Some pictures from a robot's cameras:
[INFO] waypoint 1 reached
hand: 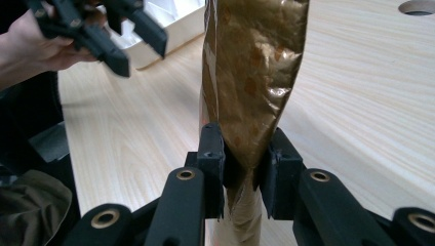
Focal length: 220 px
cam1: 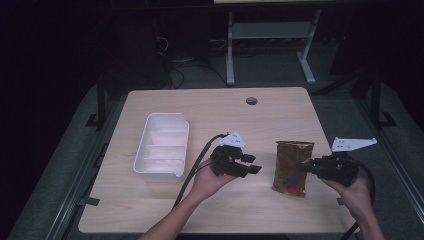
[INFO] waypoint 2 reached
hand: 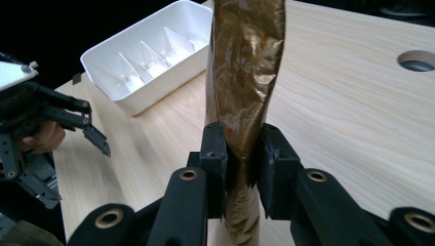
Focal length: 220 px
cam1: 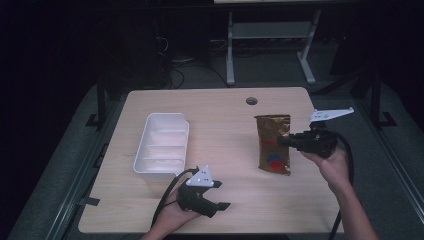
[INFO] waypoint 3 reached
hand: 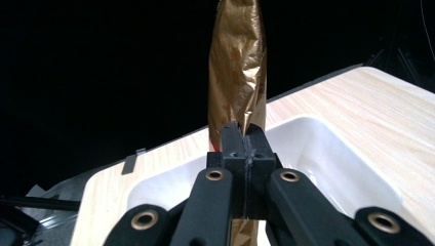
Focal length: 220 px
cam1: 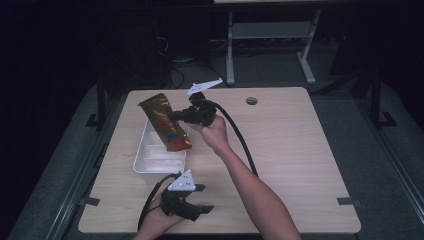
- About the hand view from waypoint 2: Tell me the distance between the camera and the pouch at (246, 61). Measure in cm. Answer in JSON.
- {"value_cm": 7.1}
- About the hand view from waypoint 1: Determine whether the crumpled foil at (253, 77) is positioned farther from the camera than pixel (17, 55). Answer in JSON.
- {"value": false}
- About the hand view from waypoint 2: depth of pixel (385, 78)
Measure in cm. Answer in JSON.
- {"value_cm": 31.0}
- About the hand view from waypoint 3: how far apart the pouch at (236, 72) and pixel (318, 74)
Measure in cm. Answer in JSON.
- {"value_cm": 118.4}
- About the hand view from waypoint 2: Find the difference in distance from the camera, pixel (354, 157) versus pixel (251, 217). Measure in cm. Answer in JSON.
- {"value_cm": 15.6}
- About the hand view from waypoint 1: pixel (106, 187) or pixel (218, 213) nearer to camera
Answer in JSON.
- {"value": "pixel (218, 213)"}
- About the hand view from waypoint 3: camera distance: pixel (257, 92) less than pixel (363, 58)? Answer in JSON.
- {"value": true}
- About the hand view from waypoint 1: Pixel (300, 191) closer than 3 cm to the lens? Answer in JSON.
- {"value": false}
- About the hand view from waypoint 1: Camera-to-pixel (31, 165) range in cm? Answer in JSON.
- {"value_cm": 52.9}
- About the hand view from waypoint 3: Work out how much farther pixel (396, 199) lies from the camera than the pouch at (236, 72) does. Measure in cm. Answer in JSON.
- {"value_cm": 6.8}
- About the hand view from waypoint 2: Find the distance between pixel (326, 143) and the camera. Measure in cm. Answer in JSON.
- {"value_cm": 27.1}
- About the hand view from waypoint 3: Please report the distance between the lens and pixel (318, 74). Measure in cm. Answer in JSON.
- {"value_cm": 114.7}
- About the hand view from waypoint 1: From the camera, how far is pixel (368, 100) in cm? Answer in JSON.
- {"value_cm": 23.9}
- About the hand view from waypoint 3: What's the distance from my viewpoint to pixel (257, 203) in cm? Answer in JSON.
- {"value_cm": 8.1}
